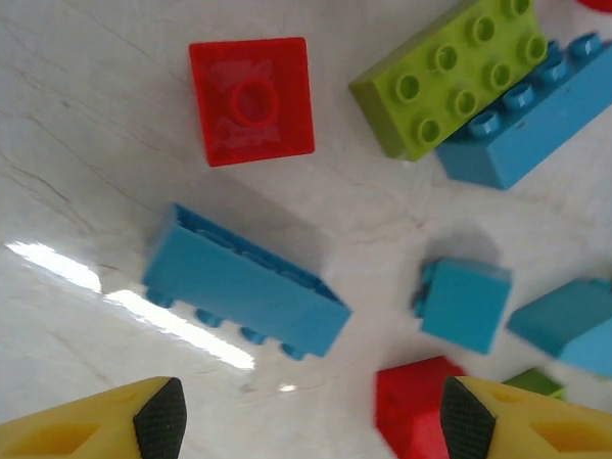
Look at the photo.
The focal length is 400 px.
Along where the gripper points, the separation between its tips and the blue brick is 32 millimetres.
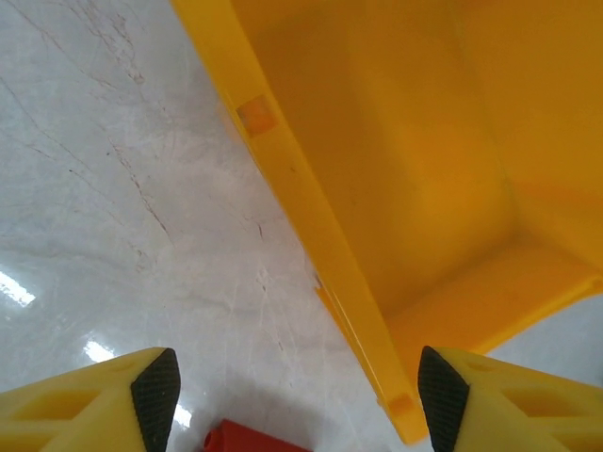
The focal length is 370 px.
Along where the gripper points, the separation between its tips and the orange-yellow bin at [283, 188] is 9 millimetres.
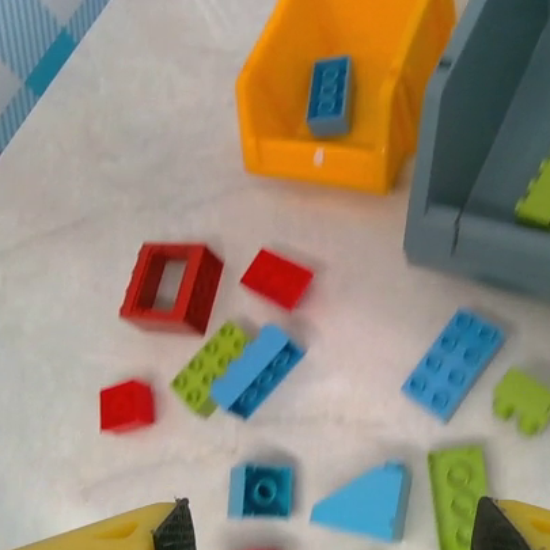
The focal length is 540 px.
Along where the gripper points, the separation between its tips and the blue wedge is 153 millimetres.
